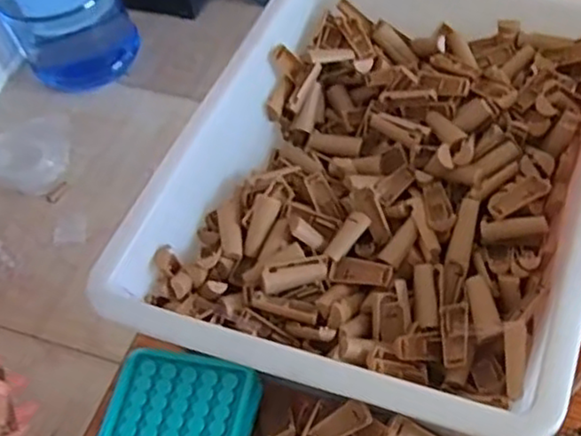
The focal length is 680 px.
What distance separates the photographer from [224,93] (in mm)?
583

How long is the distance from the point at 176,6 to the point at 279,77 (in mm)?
1203

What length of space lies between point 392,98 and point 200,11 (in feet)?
4.152

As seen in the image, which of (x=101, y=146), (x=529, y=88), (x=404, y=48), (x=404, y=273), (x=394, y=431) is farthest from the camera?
(x=101, y=146)

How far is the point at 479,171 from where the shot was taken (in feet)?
1.779

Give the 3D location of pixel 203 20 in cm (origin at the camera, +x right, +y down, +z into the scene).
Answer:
(-21.2, -49.5, 178.5)

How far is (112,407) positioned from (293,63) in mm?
338

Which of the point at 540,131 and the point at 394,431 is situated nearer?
the point at 394,431

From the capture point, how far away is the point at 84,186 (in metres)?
1.448

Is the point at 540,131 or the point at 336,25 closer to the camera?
the point at 540,131

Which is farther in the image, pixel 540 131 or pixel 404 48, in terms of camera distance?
pixel 404 48

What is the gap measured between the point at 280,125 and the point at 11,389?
12.40 inches

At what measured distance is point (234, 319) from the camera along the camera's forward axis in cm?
51.7

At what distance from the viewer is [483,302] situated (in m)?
0.485

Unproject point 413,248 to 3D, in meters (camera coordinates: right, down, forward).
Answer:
(0.099, 0.024, 0.538)

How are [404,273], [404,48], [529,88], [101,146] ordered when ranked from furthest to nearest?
1. [101,146]
2. [404,48]
3. [529,88]
4. [404,273]

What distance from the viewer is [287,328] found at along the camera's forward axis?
0.507 m

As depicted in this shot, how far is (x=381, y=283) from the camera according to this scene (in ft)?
1.691

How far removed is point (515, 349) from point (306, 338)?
15.0cm

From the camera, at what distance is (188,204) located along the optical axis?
555 mm

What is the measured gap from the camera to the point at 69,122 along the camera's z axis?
145.9 centimetres

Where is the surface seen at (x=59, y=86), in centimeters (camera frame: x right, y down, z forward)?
(-53.3, -30.6, 170.1)

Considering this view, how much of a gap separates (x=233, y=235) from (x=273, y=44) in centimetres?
19.2
